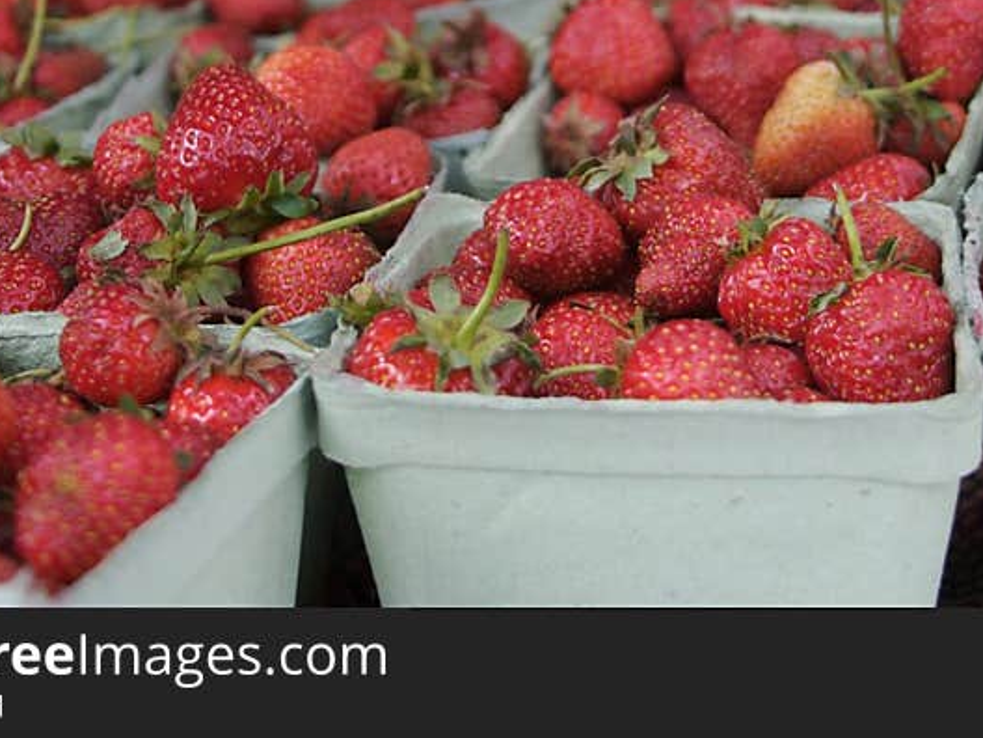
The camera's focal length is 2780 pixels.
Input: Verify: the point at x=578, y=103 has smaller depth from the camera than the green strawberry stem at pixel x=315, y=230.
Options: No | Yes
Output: No
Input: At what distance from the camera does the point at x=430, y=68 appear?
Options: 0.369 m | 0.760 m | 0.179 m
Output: 0.760 m
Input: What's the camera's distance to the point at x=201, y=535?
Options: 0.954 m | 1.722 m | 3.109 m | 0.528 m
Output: 0.528 m
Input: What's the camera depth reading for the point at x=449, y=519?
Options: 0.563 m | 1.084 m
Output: 0.563 m
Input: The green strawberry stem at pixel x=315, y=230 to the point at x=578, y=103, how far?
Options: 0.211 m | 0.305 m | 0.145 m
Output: 0.145 m
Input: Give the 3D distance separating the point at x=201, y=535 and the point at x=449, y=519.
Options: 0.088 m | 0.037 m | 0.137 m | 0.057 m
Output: 0.057 m
